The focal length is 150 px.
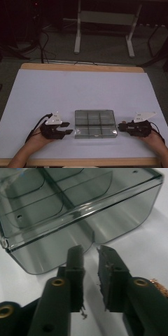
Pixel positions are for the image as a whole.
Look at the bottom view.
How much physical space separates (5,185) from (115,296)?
211 mm

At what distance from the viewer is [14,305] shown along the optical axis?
0.061 m

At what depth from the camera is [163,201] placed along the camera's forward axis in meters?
0.170

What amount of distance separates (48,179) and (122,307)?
190mm

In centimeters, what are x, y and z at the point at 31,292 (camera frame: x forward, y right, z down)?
(12.3, -4.3, 3.3)

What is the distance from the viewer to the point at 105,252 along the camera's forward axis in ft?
0.302

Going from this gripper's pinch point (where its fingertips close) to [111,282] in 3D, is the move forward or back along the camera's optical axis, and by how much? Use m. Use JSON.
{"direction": "back", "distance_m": 0.037}

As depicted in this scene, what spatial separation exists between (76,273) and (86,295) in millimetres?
48

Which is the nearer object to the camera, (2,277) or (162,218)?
(2,277)

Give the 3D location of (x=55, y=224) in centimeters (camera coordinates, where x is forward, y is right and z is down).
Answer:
(9.7, -1.8, -1.7)

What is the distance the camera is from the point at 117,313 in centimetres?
11.0

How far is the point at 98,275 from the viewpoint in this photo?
0.406 feet

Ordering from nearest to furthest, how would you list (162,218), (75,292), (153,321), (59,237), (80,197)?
(153,321) → (75,292) → (59,237) → (162,218) → (80,197)

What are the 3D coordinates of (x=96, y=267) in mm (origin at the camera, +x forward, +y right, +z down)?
(131, 10, 13)

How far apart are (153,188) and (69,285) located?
96mm

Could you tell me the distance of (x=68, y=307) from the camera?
58 millimetres

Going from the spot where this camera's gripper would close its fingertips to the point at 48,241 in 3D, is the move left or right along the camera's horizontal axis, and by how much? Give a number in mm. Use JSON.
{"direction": "left", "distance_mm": 26}

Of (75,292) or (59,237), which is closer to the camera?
(75,292)

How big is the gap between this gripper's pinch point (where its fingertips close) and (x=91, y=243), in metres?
0.024

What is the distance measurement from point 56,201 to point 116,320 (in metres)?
0.139

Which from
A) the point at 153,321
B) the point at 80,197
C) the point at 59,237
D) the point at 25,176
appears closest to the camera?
the point at 153,321

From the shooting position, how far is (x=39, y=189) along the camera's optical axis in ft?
0.637

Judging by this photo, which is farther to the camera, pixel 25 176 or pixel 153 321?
pixel 25 176

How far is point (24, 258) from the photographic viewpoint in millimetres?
102

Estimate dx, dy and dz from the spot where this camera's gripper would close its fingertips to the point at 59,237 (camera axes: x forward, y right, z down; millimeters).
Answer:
(-8, -19, -18)

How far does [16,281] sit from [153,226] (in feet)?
0.453

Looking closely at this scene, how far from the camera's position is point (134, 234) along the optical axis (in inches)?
5.80
